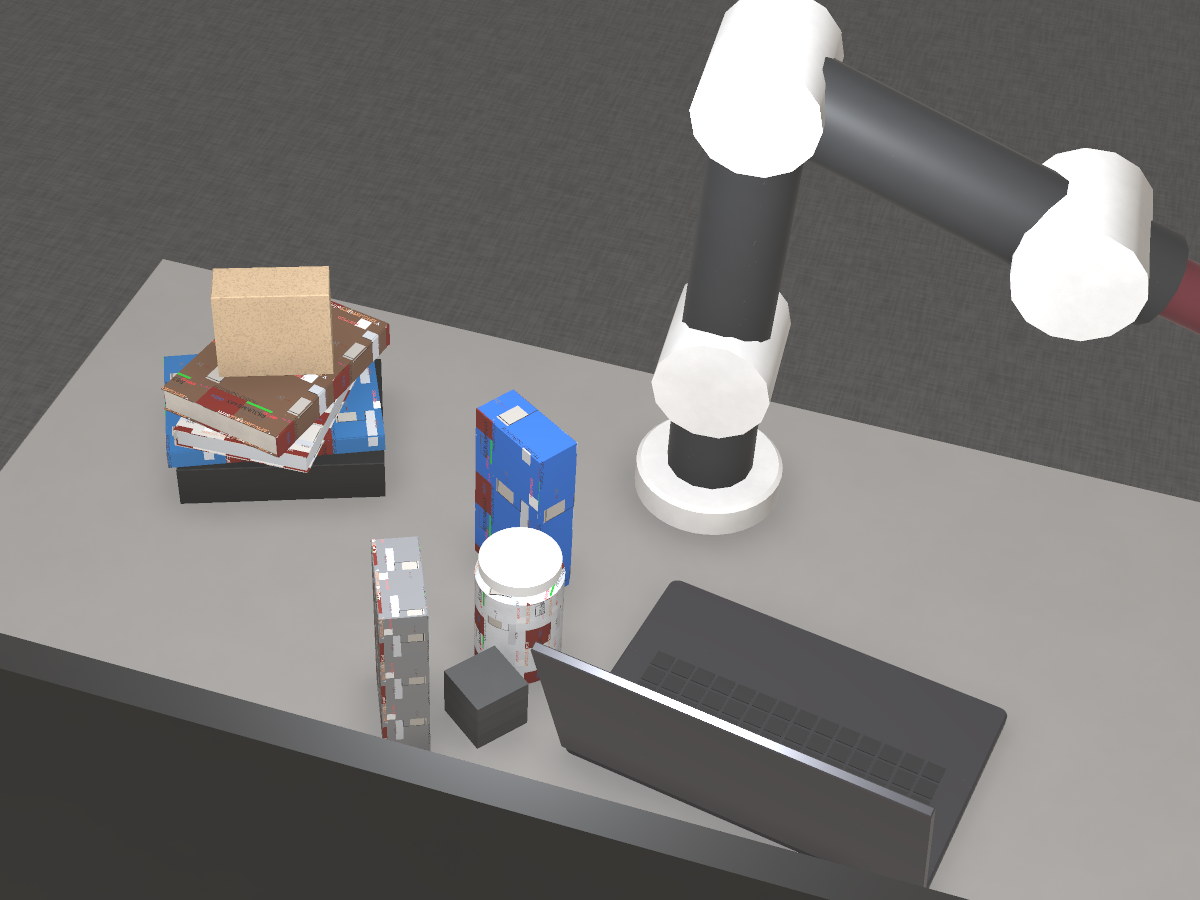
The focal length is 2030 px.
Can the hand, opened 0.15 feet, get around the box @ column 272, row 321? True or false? False.
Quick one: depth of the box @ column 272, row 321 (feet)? 5.9 feet.
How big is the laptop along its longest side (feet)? 1.0 feet.
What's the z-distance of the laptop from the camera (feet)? 5.6 feet.
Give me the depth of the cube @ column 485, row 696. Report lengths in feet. 5.4 feet.
